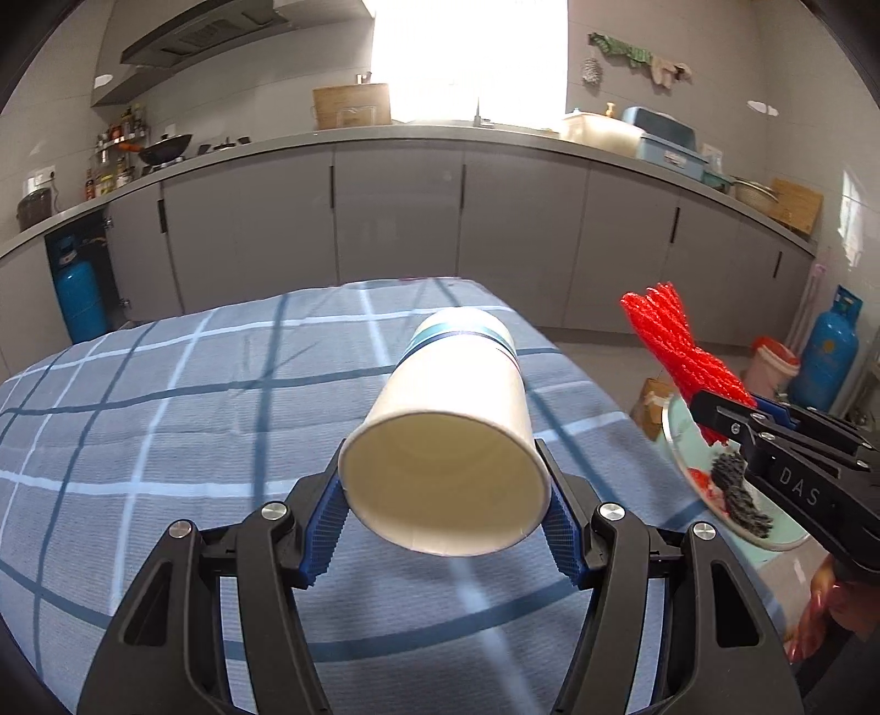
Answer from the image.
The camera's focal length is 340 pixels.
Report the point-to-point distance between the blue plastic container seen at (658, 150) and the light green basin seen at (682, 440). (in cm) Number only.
137.8

